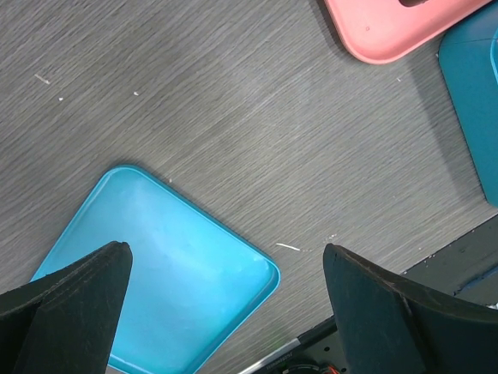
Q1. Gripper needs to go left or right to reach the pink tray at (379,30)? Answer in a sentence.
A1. In this image, the pink tray sits on the gripper's right.

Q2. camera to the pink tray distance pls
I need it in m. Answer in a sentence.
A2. From the viewpoint of this photo, the pink tray is 0.252m away.

